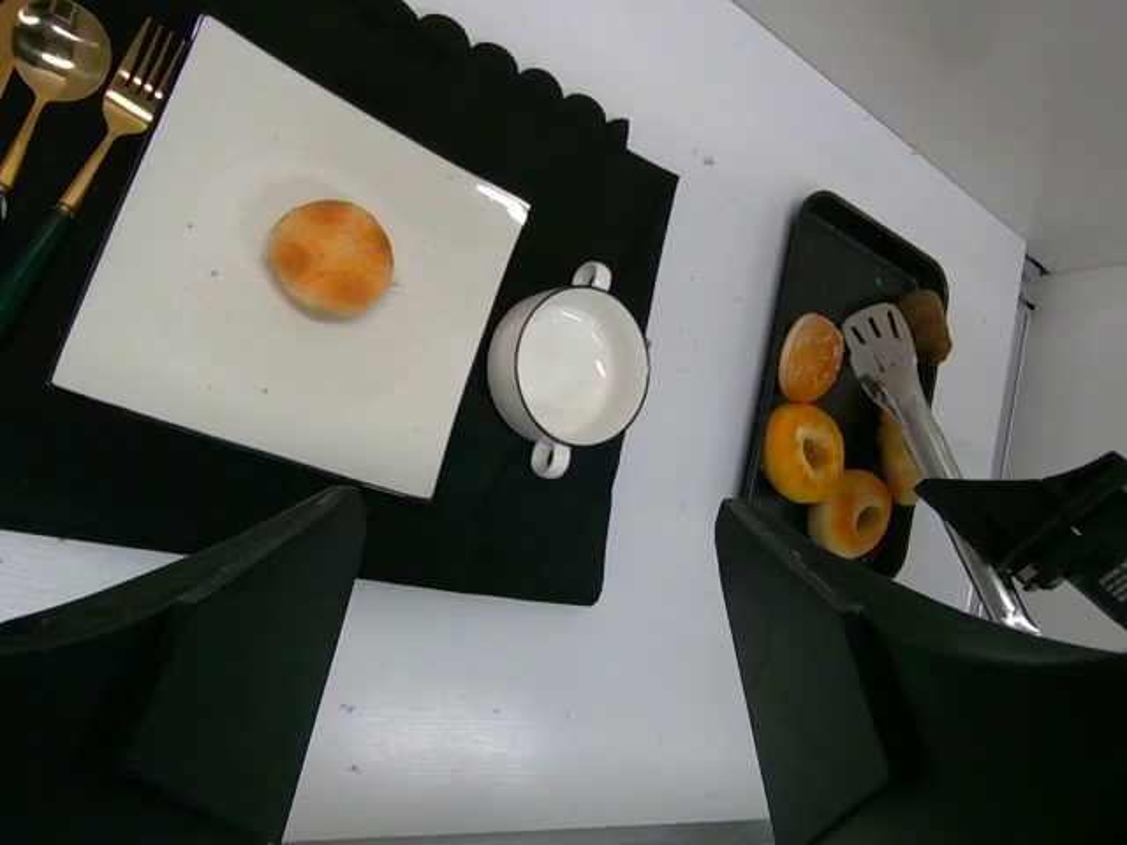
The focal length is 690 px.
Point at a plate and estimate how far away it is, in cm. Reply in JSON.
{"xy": [194, 379], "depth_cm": 37.5}
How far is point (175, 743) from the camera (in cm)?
7.6
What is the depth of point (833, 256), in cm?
66.7
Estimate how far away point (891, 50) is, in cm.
60.4
